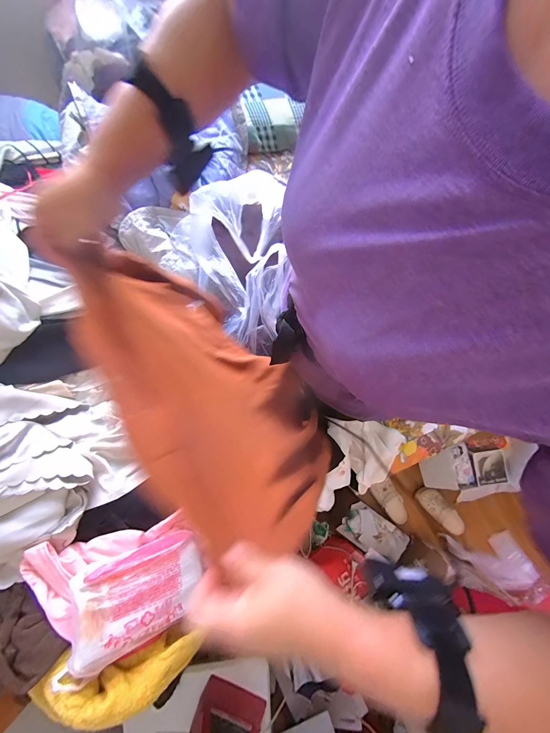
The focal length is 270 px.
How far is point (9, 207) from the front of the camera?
61.4 centimetres

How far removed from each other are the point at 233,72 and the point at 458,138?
28.5 cm

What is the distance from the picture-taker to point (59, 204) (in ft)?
0.872

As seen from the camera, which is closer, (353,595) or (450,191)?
(450,191)

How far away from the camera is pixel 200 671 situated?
79.3cm

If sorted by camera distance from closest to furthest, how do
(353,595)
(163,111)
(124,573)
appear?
(163,111) < (124,573) < (353,595)

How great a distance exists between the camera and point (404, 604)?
0.717 ft

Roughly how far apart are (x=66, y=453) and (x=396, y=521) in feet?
4.043

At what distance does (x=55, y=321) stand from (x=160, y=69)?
56.6cm

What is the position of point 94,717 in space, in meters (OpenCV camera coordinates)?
(-0.309, 0.601, 0.465)

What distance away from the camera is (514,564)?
1.189 meters

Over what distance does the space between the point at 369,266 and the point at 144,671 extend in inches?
31.30

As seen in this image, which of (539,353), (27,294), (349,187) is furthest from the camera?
(27,294)

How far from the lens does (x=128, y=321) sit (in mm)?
317

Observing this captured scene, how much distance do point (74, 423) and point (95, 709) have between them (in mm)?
511

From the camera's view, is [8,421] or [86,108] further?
[86,108]

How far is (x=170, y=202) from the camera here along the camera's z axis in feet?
2.488

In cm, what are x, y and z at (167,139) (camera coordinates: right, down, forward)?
(-11.6, -24.4, 29.2)

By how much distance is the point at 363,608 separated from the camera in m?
0.199

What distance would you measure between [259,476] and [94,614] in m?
0.464

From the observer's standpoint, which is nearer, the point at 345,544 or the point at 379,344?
the point at 379,344

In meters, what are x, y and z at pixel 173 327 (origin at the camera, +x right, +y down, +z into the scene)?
(-0.153, -0.059, 0.410)

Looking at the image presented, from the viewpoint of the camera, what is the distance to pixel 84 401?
0.657m
